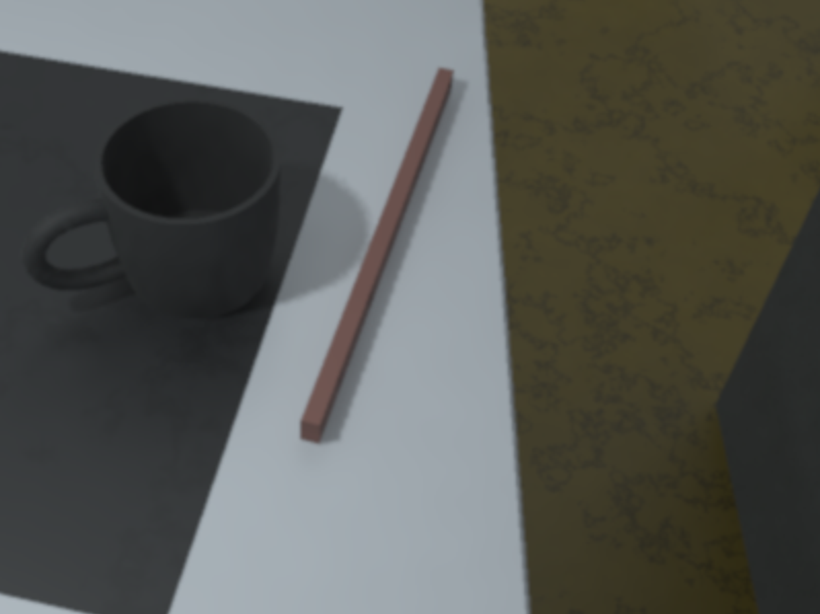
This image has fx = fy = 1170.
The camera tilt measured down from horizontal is 49 deg.
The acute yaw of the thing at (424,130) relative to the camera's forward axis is 9 deg.
